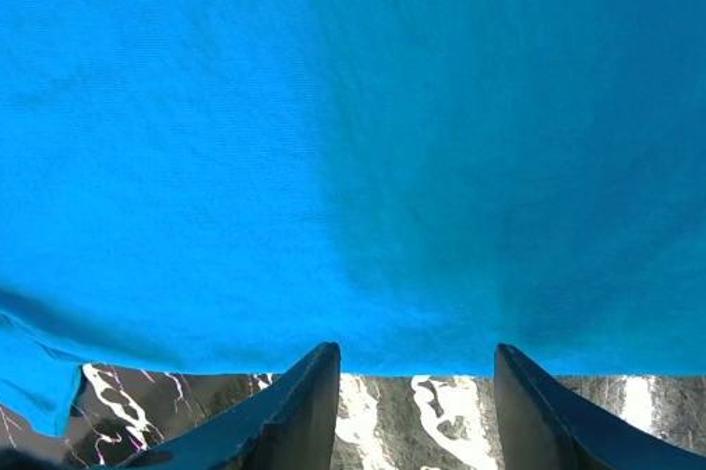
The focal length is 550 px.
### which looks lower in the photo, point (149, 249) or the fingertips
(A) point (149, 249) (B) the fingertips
(B) the fingertips

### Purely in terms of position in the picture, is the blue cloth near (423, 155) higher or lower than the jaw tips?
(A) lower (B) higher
(B) higher

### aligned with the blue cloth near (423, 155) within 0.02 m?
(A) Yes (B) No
(B) No

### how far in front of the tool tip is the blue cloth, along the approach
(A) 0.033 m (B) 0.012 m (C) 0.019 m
(A) 0.033 m

